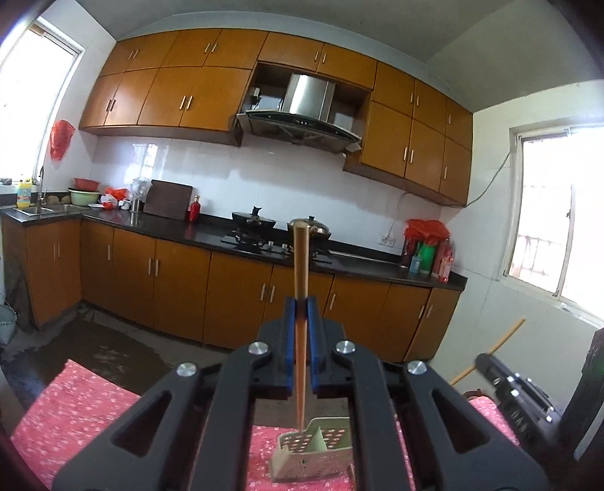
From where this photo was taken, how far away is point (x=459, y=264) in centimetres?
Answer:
169cm
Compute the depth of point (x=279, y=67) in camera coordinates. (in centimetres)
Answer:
135cm
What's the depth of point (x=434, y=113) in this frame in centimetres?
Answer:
151cm
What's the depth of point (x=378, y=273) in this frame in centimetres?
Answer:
152cm
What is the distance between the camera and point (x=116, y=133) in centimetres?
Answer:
144cm
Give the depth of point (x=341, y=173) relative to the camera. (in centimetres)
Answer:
189cm
